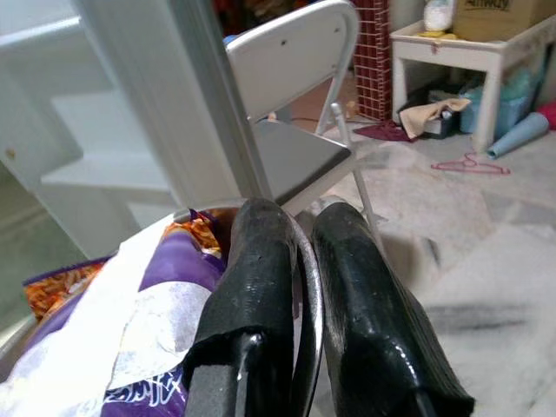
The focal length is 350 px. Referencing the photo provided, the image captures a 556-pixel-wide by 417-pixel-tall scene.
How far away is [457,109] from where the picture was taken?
4.489 feet

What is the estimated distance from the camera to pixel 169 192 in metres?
0.470

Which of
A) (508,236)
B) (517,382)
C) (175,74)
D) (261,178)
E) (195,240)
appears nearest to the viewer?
(195,240)

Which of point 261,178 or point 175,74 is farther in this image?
point 261,178

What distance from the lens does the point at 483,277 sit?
933mm

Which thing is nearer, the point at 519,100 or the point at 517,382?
the point at 517,382

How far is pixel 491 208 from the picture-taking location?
43.68 inches

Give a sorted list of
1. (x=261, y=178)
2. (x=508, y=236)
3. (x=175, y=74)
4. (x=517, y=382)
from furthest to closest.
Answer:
(x=508, y=236) > (x=517, y=382) > (x=261, y=178) > (x=175, y=74)

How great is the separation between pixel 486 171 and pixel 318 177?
0.791m

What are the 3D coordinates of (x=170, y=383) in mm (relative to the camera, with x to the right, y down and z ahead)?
(-29, 48, 95)

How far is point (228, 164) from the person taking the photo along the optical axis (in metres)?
0.468

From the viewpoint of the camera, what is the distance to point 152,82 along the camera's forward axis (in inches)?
14.27

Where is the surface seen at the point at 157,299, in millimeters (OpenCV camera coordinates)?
(-41, 32, 120)

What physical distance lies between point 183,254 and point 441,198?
1.213 meters

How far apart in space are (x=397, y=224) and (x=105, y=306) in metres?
1.116

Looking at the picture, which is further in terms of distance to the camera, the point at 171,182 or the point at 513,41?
the point at 513,41

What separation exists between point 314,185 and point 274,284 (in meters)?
0.756

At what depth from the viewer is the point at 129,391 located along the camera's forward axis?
0.095 metres

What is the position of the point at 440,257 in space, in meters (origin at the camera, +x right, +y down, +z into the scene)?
(0.469, 0.149, 1.011)

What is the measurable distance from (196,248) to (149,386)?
0.207 feet

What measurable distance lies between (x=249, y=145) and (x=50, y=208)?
1.266 feet

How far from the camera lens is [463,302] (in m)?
0.894

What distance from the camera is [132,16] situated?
12.64 inches
